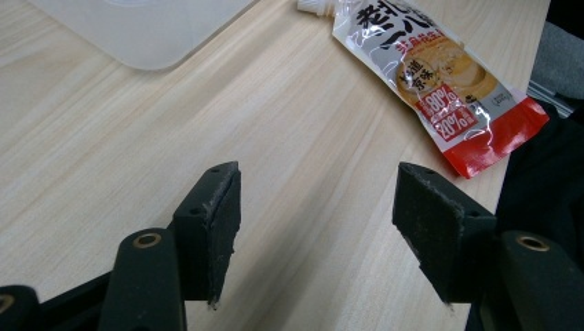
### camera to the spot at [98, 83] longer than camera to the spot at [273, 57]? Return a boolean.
False

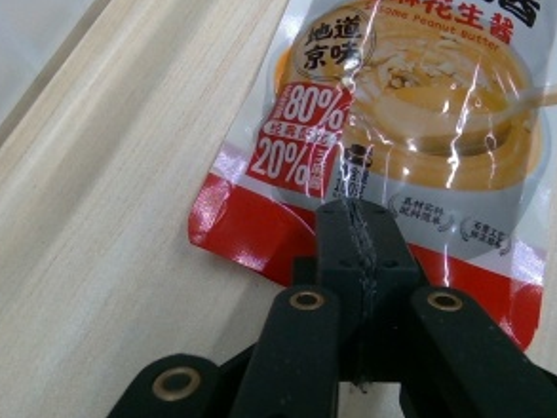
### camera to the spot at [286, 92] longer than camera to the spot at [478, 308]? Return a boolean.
True

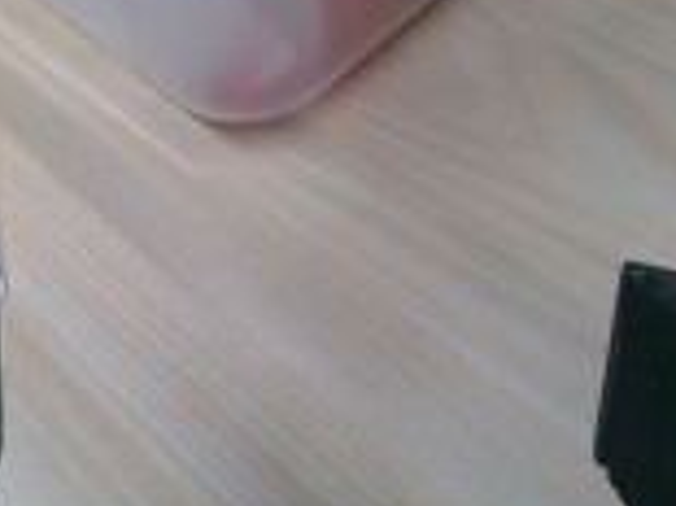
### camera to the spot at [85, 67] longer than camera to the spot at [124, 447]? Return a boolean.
True

